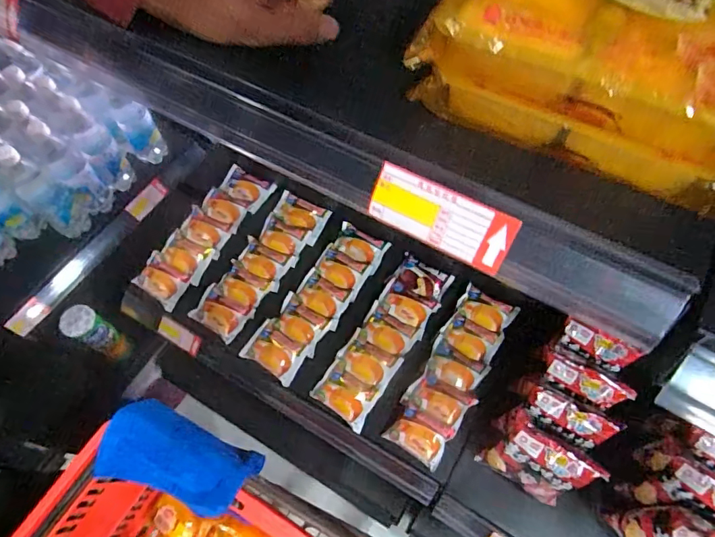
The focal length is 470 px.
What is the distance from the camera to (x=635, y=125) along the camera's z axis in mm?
244

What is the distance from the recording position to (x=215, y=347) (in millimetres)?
831

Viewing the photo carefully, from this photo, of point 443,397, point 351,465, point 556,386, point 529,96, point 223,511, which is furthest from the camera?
point 351,465

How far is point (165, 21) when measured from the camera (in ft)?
1.094

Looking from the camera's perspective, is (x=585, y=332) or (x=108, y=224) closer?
(x=585, y=332)

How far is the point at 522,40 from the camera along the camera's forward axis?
9.35 inches

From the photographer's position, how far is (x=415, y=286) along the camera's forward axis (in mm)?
863

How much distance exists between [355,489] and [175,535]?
509 mm

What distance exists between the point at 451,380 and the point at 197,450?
1.453 feet

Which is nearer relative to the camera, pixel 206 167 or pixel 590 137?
pixel 590 137

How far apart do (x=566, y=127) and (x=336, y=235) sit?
667 millimetres

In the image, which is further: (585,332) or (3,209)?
(3,209)

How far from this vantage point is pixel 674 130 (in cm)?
23.5

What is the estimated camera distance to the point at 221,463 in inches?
18.71

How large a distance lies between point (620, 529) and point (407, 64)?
0.740 m

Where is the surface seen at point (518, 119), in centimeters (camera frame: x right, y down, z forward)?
(9.6, -8.9, 28.1)

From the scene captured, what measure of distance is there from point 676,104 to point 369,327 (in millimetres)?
640

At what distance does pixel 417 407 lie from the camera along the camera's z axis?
76.4 cm

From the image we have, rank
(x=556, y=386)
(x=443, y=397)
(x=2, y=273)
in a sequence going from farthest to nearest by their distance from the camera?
1. (x=2, y=273)
2. (x=443, y=397)
3. (x=556, y=386)

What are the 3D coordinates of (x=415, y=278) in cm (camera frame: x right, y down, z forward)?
(10.8, 1.9, 86.8)

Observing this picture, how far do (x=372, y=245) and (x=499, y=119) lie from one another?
0.614 meters

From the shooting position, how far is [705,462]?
2.134 ft

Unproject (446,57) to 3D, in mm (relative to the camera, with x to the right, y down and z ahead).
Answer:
(50, -117, 260)
